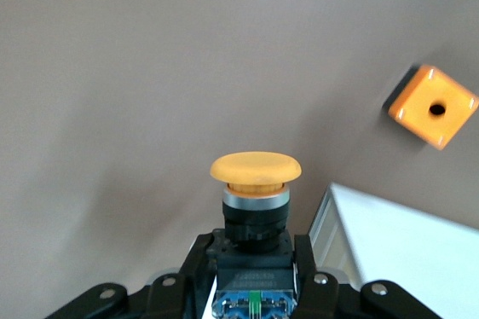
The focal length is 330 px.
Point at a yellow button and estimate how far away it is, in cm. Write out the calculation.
Location: (432, 105)
Edge pixels: (404, 86), (461, 126)
Span in the image = sqrt((461 - 404)^2 + (126 - 86)^2) = 70 px
Real span ≈ 8.6 cm
Depth = focal length * real span / span in the image = 330 * 8.6 / 70 = 40.5 cm
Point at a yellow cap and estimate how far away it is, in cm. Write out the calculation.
Location: (249, 172)
Edge pixels: (210, 173), (300, 173)
Span in the image = 300 - 210 = 90 px
Real span ≈ 4.1 cm
Depth = focal length * real span / span in the image = 330 * 4.1 / 90 = 15.0 cm
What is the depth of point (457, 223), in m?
0.526
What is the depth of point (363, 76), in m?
0.464
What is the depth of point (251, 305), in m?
0.140
